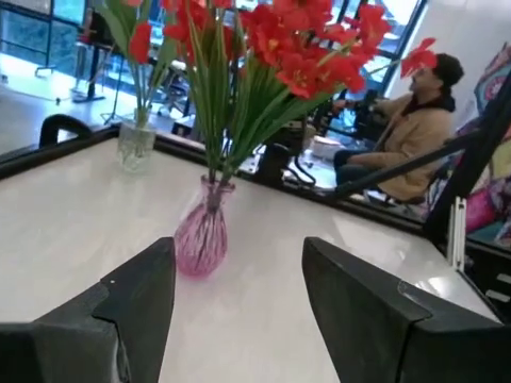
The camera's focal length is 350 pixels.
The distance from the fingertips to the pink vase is 254 mm.
